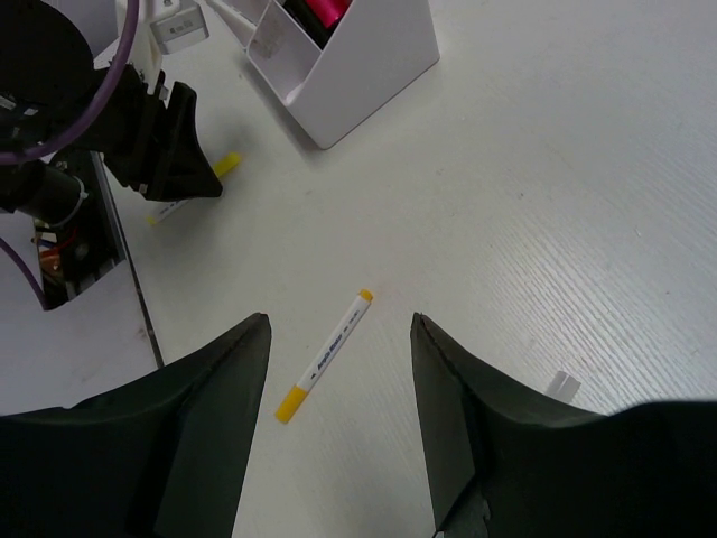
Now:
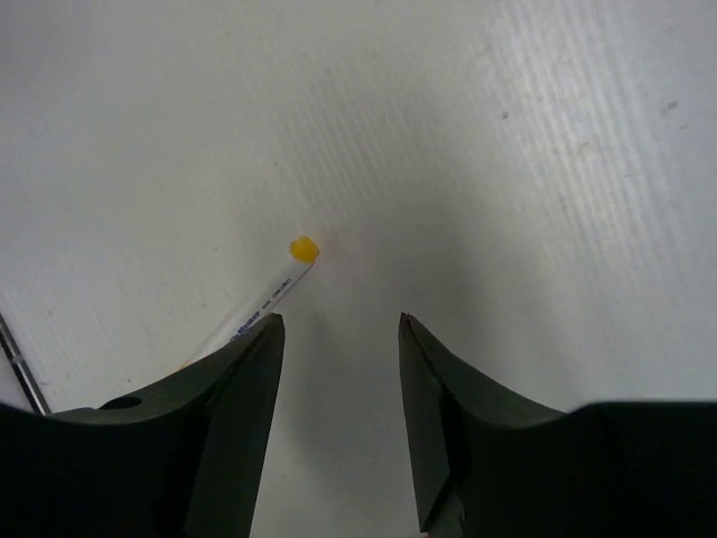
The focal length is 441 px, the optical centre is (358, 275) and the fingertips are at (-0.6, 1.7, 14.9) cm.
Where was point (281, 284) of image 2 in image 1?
[354, 313]
